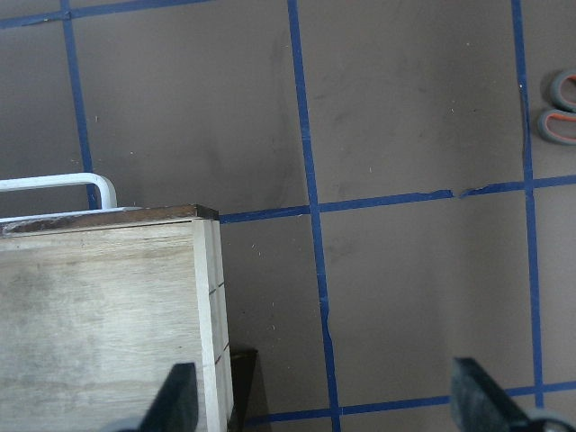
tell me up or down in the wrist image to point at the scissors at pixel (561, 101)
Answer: Up.
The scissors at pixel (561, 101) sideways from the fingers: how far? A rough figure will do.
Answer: Right 273mm.
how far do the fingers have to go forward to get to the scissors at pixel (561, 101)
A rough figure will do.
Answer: About 300mm.
